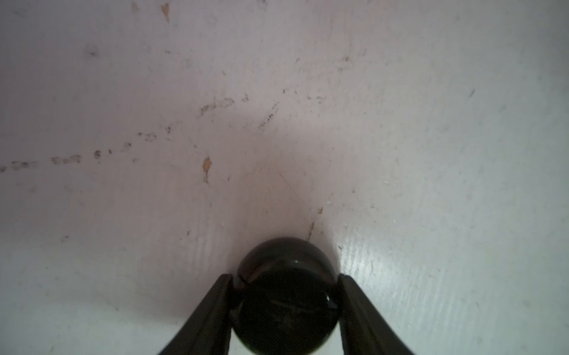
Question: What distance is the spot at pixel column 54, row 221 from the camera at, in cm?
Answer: 8.9 cm

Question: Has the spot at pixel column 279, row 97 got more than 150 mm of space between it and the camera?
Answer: no

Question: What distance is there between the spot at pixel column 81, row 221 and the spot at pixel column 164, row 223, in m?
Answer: 0.036 m

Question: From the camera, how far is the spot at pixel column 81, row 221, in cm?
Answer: 9.0 cm

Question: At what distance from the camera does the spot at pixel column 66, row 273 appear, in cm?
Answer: 9.2 cm

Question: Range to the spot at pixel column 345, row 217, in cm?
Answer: 9.6 cm

